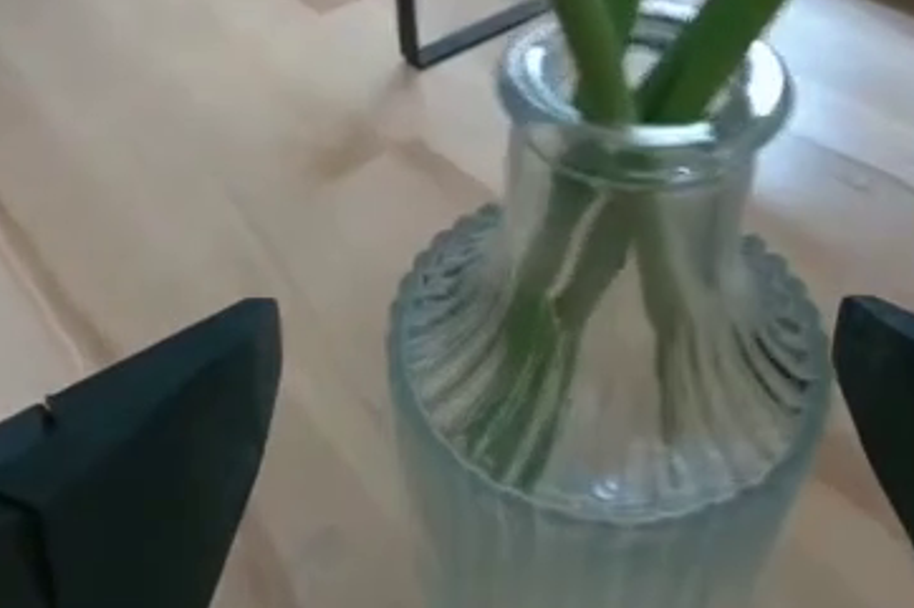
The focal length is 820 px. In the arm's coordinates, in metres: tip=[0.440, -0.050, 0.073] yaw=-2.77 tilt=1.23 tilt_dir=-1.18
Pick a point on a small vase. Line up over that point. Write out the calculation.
Small vase: at (612, 372)
Where the gripper would land: (583, 338)
Error right in the picture ≈ 0.002 m
Error up in the picture ≈ -0.016 m
Picture right, in the arm's axes = (cos(yaw), sin(yaw)) = (cos(-2.77), sin(-2.77)) = (-0.932, -0.363)
Picture up, in the arm's axes = (-sin(yaw), cos(yaw)) = (0.363, -0.932)
Move = error right × picture right + error up × picture up = 0.002 × (-0.932, -0.363) + (-0.016) × (0.363, -0.932) = (-0.008, 0.014) m
Goal = tip + move = (0.440, -0.050) + (-0.008, 0.014) = (0.432, -0.036) m
Distance to move = √((-0.008)² + 0.014²) = 0.016 m
Lined up to begin with (within 0.02 m)? 0.016 < 0.02, so yes
